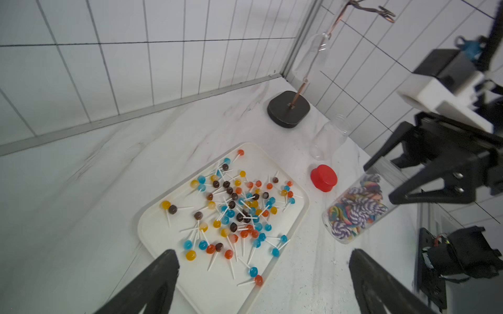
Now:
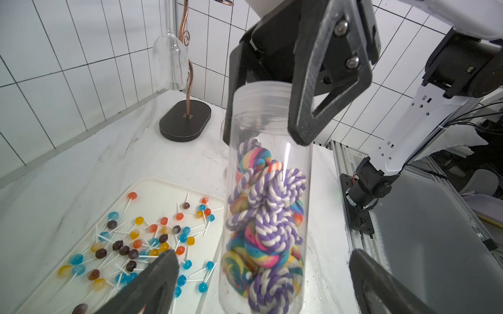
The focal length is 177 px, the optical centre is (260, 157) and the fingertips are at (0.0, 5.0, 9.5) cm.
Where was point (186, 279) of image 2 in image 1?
[265, 238]
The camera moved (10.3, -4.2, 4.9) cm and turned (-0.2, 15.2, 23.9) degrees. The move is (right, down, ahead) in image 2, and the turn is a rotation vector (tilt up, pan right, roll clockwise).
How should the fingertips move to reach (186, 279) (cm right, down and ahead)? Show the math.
Same point in image 1: (265, 238)
Lens distortion: small
Corrected for the turn = (265, 238) rotated by (0.2, -15.2, -23.9) degrees = (252, 238)
Parallax in x = 252 − 186 = 66 px
Pixels from centre = 252 − 260 = -8 px
Depth = (focal length × move right − pixels from centre × move ahead) ÷ parallax = (177 × 10.3 − (-8) × 4.9) ÷ 66 = (1823.1 − (-39.2)) ÷ 66 = 1862.3 ÷ 66 = 28.2 cm
Right of the camera ≈ -11.9 cm
Down from the camera ≈ 18.2 cm
Offset = (right, down, depth) − fingertips = (-11.9, 18.2, 28.2) − (0.0, 5.0, 9.5) = (-11.9, 13.2, 18.7) cm
Between the fingers? no
